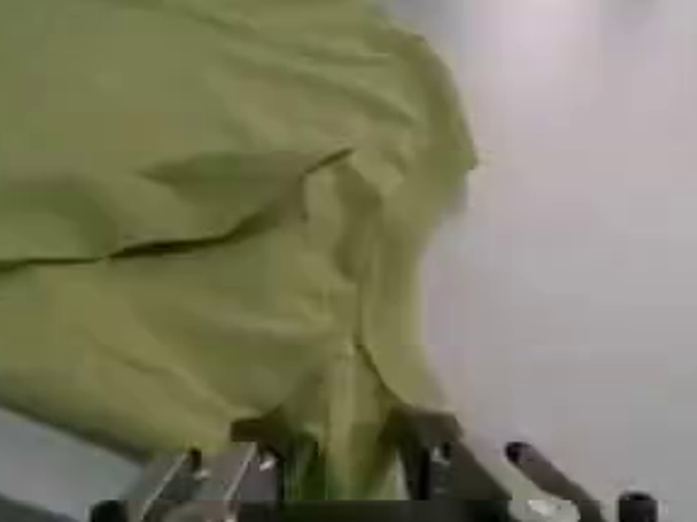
**What is the depth value of pixel (535, 319)? Answer in a sentence.**
It's about 294 mm away.

**How much distance separates the camera from pixel (659, 74)? Answer in a sentence.**
I'd say 450 mm.

**ok so pixel (42, 372) and pixel (132, 183), which one is further away from the camera in this shot
Answer in a sentence.**
Pixel (132, 183) is more distant.

**What distance is pixel (411, 365) from the camera at? Answer in a sentence.**
It's about 265 mm away.

**Is pixel (416, 297) nearer than 500 mm to the camera or not?**
yes

**Looking at this photo, what's the depth of pixel (134, 302)? Answer in a sentence.**
It's 271 mm away.

**How long would a straight line from pixel (411, 365) to pixel (134, 302) be? Answer in a sentence.**
I get 95 mm.

